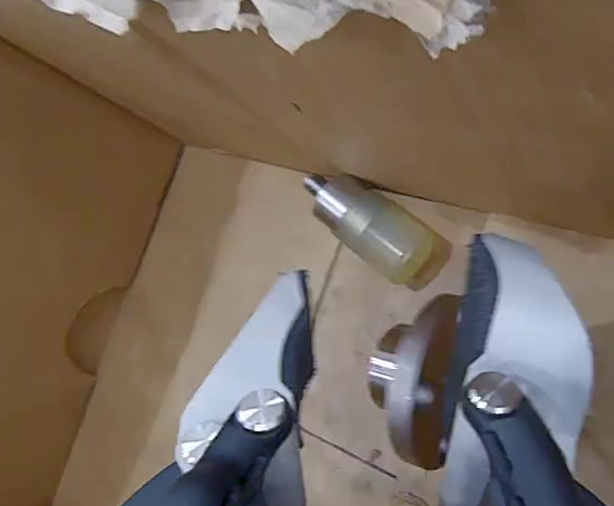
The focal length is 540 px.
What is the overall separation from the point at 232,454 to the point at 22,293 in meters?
0.221

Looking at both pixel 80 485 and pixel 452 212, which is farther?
pixel 80 485

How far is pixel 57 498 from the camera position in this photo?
1.047 ft

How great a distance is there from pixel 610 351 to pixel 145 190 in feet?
0.823

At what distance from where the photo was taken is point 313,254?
0.849ft

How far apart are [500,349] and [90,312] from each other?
0.866 feet

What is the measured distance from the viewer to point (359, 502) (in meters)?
0.214

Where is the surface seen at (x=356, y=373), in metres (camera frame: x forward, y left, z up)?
(0.229, -0.018, -0.053)

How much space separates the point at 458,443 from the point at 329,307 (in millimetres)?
165

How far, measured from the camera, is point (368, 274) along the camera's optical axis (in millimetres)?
238

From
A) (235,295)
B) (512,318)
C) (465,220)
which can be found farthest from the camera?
(235,295)

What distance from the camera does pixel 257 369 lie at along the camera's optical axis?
0.101m

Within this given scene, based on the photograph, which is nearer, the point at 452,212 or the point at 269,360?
the point at 269,360

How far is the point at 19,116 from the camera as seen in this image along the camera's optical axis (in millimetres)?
244

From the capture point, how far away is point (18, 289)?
0.266m

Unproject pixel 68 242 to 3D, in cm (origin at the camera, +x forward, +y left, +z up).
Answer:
(28.3, 11.8, 0.4)

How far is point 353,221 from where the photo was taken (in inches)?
8.48
